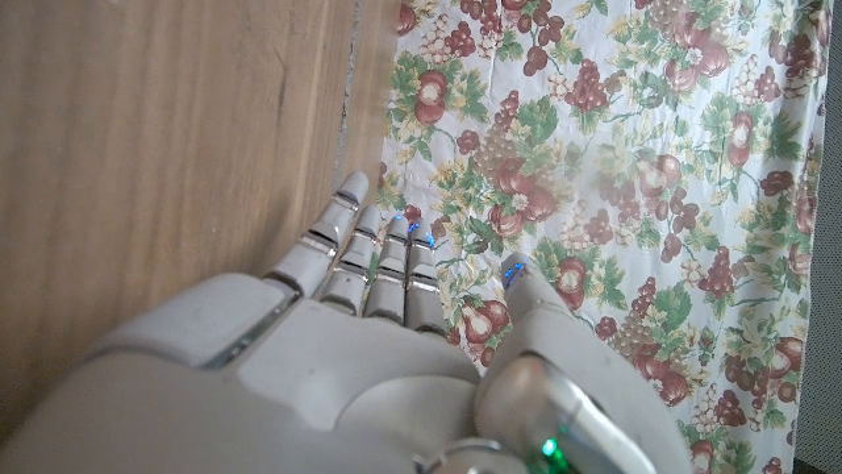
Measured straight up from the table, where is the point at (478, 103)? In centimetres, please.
Around 16.8 cm.

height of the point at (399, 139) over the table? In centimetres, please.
Around 2.8 cm.

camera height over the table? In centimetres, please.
Around 8.4 cm.

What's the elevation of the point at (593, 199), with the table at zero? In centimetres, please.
Around 40.9 cm.

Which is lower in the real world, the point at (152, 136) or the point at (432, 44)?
The point at (152, 136).

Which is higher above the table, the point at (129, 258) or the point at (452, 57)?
The point at (452, 57).

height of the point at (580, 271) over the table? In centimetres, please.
Around 40.2 cm.

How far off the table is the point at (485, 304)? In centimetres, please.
Around 22.7 cm.

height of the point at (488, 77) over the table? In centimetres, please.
Around 18.1 cm.

